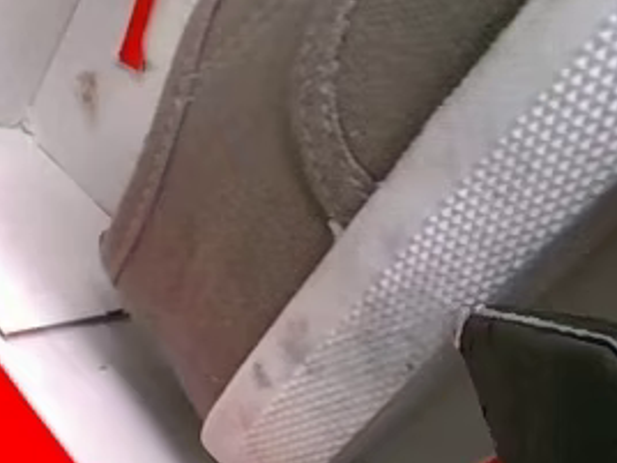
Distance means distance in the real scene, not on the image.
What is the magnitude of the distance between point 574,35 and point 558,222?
0.066ft

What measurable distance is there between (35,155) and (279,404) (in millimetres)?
143

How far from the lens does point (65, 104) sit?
0.788 ft

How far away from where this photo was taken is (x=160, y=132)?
0.179m

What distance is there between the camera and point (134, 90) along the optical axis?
0.229 meters

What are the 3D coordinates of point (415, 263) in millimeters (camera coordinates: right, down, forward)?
(12, 4, 109)

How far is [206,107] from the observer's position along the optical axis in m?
0.164

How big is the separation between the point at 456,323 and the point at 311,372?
0.020 m

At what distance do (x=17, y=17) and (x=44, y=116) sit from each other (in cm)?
3.2

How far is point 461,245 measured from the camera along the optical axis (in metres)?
0.107

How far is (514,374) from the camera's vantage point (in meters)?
0.095

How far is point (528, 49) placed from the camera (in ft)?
0.329

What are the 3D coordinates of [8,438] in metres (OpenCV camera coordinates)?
(-0.046, 0.032, 0.134)

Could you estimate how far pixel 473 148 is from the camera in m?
0.103

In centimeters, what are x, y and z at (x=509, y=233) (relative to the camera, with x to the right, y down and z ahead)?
(2.2, 0.0, 10.6)

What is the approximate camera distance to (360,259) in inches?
4.40

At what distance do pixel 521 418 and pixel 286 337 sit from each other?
0.119 ft

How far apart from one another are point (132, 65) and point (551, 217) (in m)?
0.147
